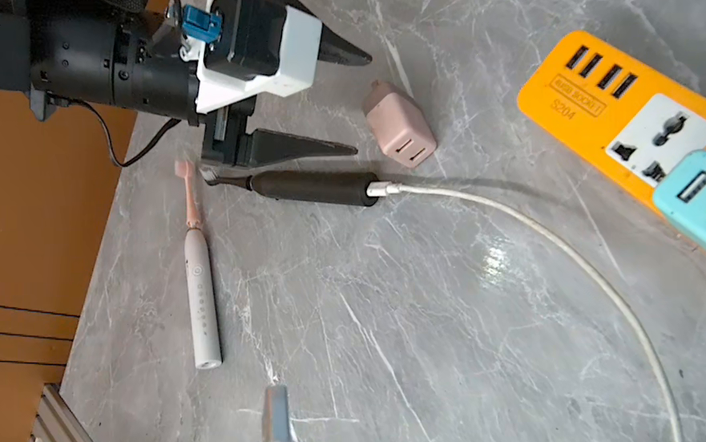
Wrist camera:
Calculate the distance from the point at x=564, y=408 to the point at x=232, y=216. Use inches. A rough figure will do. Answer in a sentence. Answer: My estimate is 13 inches.
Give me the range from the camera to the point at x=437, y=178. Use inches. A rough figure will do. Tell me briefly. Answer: Depth: 16 inches.
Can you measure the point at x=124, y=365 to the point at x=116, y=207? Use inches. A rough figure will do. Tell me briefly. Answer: ~8 inches
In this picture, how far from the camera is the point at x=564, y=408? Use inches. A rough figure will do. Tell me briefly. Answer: 12 inches.
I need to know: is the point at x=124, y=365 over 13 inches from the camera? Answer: Yes
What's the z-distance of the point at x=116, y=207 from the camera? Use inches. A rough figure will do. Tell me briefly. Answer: Roughly 27 inches from the viewpoint.
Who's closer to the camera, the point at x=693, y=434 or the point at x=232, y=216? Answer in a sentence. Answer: The point at x=693, y=434 is closer to the camera.
